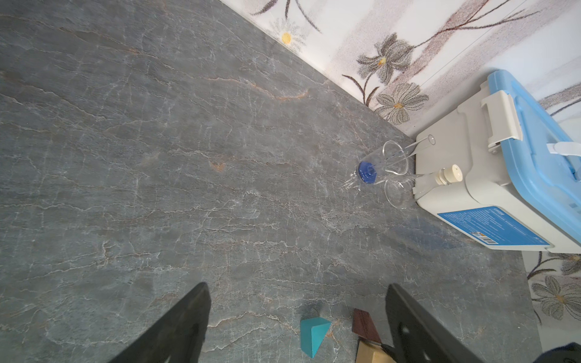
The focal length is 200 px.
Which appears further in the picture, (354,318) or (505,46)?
(505,46)

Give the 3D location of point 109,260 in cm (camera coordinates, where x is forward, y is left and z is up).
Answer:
(19.8, 18.2, -7.4)

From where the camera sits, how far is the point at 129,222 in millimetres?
213

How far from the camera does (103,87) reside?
0.24 meters

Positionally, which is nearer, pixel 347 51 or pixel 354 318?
pixel 354 318

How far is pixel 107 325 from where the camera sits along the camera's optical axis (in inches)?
7.27

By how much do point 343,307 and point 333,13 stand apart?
1.500ft

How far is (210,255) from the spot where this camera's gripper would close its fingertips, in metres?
0.18

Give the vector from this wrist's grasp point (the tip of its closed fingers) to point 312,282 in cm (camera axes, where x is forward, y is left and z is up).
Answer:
(18.6, -2.3, -8.3)

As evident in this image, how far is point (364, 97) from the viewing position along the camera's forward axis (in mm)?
476

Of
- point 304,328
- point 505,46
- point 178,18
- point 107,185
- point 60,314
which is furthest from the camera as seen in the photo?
point 505,46

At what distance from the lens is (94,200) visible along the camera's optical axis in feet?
0.68

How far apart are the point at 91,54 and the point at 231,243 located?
270 mm

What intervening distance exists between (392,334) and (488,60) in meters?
0.50

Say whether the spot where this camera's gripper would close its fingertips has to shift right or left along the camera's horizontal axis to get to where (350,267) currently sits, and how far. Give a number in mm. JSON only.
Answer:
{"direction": "right", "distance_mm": 85}

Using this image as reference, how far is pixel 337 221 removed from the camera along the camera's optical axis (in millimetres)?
329

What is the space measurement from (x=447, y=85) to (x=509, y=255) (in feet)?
1.54

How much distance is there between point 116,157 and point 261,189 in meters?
0.17

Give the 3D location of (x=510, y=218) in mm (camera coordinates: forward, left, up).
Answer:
(350, -372, -62)

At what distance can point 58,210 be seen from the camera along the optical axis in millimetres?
192

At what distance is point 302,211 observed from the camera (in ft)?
1.01

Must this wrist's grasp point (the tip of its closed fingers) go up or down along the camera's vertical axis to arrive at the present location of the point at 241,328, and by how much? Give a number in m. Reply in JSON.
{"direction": "down", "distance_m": 0.107}

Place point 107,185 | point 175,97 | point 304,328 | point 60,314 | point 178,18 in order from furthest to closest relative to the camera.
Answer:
point 178,18
point 175,97
point 304,328
point 107,185
point 60,314

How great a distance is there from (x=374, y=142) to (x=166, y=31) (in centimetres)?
40.0

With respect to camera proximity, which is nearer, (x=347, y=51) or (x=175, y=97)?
(x=175, y=97)

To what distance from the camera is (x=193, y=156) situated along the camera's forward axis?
0.855 feet

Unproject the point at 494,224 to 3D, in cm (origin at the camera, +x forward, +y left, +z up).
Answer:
(38.3, -37.6, -7.8)
